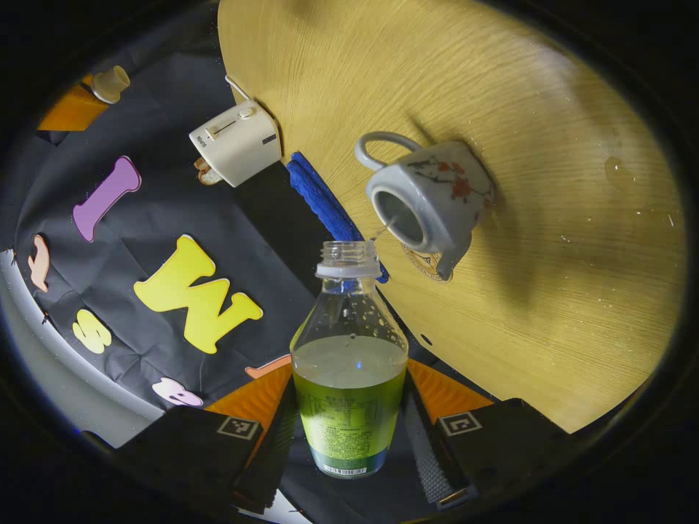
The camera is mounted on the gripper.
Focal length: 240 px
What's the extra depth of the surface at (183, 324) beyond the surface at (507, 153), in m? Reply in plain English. It's 0.43 metres deeper.
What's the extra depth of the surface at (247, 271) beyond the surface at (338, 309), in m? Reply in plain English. It's 0.44 metres deeper.
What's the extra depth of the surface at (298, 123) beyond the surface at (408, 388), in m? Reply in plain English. It's 0.17 metres deeper.
